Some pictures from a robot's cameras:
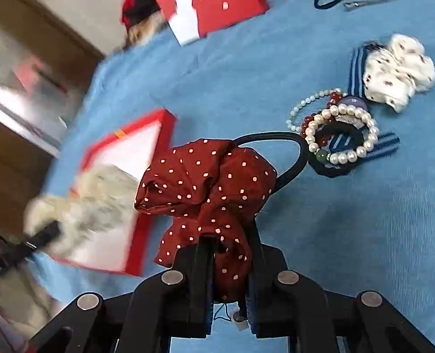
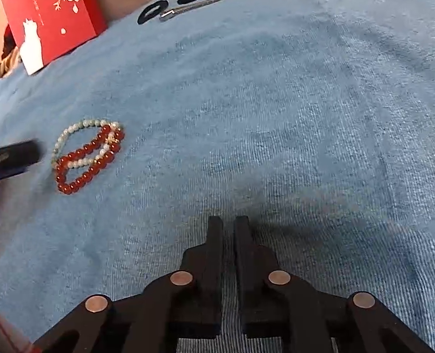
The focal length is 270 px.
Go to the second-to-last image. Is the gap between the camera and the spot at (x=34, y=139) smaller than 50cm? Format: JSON {"result": false}
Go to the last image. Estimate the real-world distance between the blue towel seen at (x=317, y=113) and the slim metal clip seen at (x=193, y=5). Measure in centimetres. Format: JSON {"result_cm": 23.3}
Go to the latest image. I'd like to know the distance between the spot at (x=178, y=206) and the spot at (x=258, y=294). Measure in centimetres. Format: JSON {"result_cm": 7.5}
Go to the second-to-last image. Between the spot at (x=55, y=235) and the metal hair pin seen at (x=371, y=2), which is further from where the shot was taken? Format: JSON {"result": "metal hair pin seen at (x=371, y=2)"}
